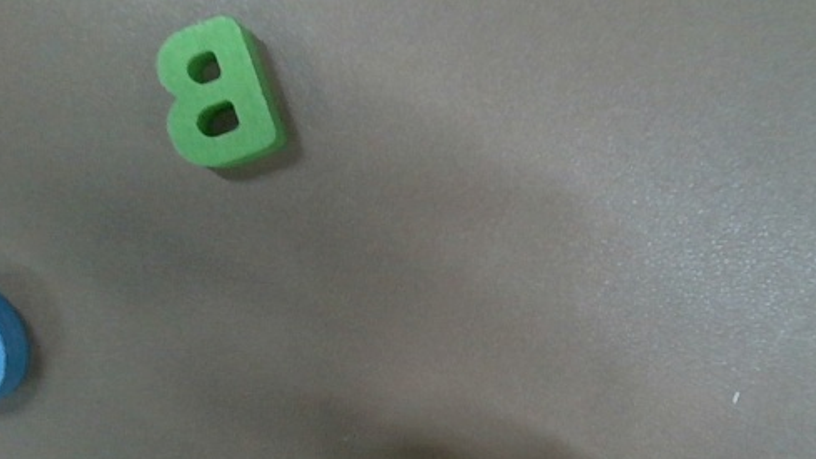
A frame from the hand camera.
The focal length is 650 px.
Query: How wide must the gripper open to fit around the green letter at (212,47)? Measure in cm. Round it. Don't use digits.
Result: two centimetres
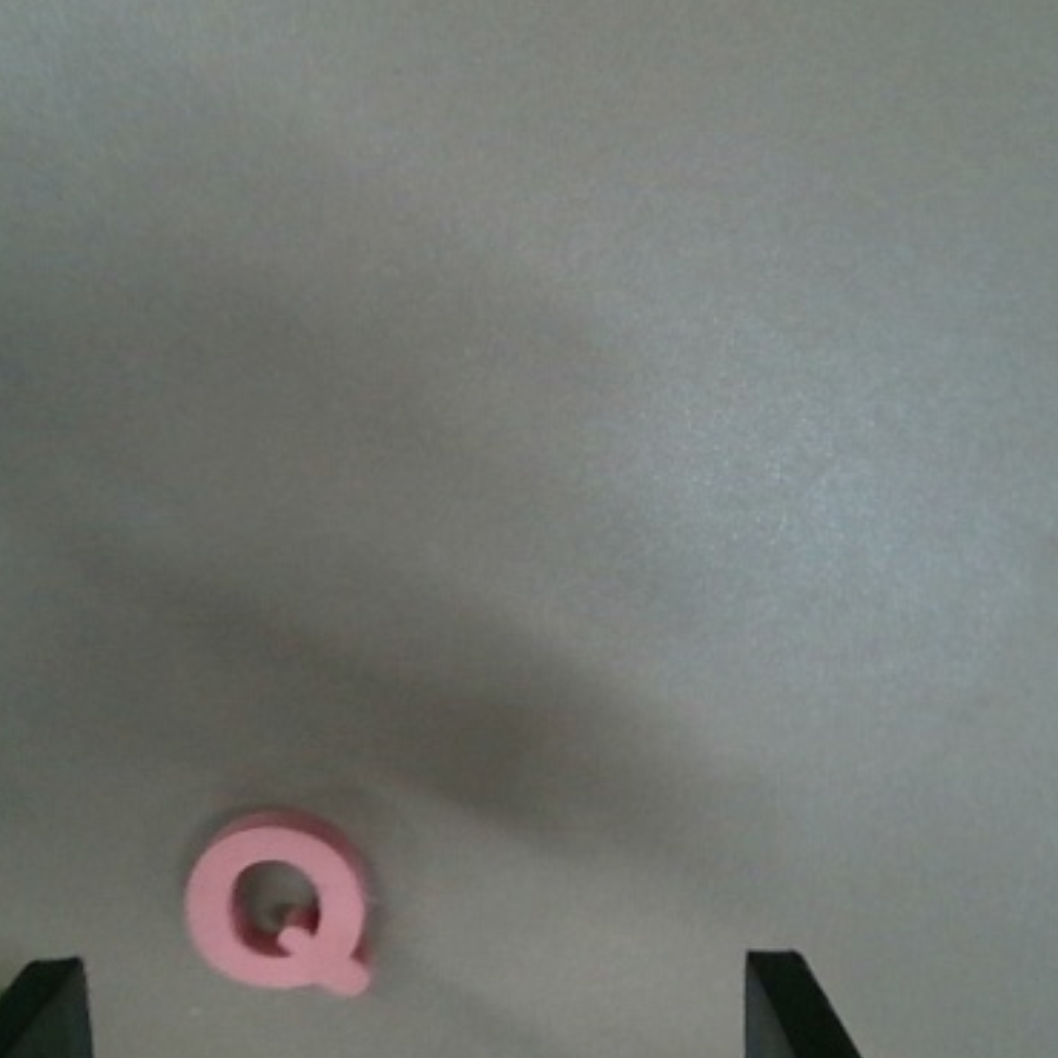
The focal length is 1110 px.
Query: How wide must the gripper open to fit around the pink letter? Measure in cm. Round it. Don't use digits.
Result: three centimetres
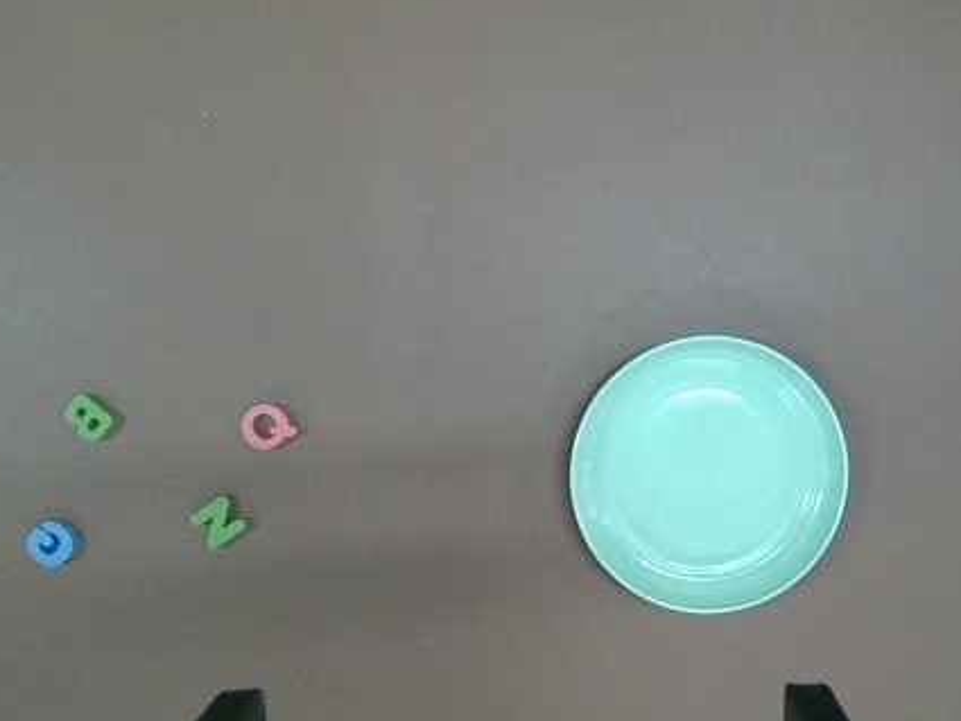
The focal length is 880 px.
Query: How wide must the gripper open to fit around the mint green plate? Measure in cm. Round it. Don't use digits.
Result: twenty centimetres
